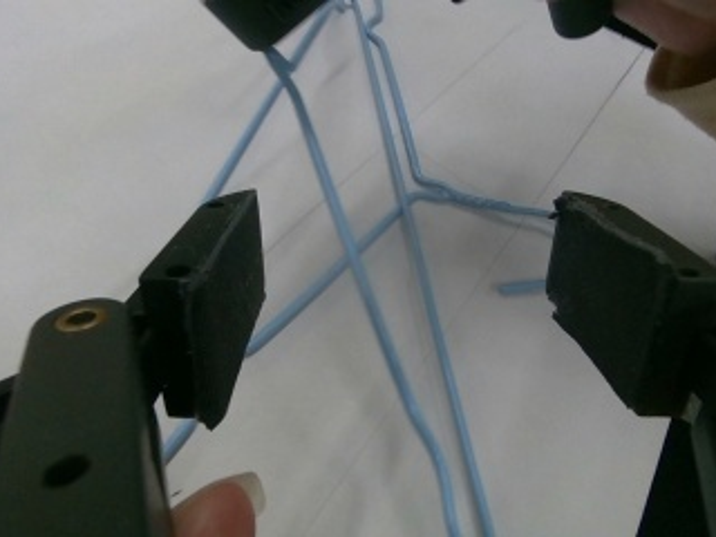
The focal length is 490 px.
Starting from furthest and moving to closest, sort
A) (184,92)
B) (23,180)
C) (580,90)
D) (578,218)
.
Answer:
(580,90)
(184,92)
(23,180)
(578,218)

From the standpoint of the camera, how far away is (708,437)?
73 mm

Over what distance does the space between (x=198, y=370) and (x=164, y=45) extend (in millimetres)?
294

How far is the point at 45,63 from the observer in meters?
0.287

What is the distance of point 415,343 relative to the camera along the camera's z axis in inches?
8.86

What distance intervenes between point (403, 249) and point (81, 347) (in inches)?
7.70

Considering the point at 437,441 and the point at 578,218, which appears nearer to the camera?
the point at 578,218

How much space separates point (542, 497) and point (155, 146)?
0.255 m

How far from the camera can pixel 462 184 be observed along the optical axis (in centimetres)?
28.4

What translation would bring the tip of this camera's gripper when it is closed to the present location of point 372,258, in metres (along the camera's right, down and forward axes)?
(-0.001, -0.001, 0.140)

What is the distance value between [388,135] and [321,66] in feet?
0.243

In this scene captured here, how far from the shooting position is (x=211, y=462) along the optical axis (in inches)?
7.32

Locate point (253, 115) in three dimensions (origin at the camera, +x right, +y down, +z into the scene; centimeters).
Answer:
(-6.1, -9.1, 29.0)

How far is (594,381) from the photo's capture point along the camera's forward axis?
22.7cm

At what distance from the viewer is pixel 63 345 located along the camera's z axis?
0.070m

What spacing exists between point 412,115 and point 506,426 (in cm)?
19.8

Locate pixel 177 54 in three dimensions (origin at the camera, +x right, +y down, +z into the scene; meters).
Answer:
(-0.113, -0.134, 0.308)

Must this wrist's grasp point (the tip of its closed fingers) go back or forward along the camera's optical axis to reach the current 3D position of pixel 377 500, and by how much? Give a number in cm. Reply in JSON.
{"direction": "forward", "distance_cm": 7.9}

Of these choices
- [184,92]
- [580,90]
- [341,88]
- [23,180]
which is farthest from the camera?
[580,90]

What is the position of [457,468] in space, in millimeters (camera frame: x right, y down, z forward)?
(41, 82, 198)

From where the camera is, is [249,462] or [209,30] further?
[209,30]

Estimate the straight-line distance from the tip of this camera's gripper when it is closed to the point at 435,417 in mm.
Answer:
124

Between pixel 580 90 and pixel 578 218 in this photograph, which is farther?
pixel 580 90

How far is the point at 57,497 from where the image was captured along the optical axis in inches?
1.90

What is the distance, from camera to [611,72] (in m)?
0.369

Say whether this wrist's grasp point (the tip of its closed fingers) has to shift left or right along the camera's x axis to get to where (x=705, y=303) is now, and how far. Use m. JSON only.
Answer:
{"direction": "right", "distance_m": 0.047}

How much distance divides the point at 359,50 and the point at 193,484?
28.8 centimetres
